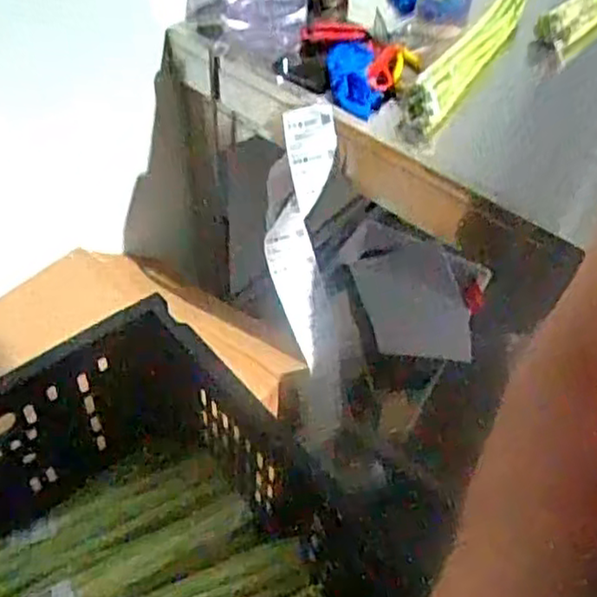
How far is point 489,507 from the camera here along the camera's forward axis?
0.421 meters

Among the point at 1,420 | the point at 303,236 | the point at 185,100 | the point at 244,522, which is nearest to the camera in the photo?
the point at 1,420

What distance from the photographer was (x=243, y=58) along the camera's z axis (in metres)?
0.890

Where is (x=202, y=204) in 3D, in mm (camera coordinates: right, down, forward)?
(-169, -164, 1227)

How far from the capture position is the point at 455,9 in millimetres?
972

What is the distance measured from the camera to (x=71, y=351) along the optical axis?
1.808 feet

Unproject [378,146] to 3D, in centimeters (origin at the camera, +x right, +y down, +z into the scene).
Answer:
(9.4, -17.9, 82.3)

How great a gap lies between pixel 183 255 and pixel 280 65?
1.691ft

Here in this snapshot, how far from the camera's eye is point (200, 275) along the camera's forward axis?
1.401m

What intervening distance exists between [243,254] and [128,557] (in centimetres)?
88.1

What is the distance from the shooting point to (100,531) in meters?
0.582

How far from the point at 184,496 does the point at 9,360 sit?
0.507 metres

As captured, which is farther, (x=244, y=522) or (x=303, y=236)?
(x=303, y=236)

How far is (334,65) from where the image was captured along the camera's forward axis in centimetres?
85.2

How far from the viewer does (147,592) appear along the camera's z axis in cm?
56.0

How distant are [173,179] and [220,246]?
235mm

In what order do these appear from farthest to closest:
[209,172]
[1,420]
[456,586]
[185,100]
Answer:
[209,172] > [185,100] > [1,420] > [456,586]

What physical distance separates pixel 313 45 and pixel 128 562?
0.686 meters

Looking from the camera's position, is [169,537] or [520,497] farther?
[169,537]

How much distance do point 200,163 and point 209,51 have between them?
24.8cm

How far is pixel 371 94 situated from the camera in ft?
2.794

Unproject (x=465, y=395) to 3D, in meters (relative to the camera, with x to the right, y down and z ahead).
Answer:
(0.275, 0.159, 1.130)

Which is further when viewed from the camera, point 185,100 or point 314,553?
point 185,100
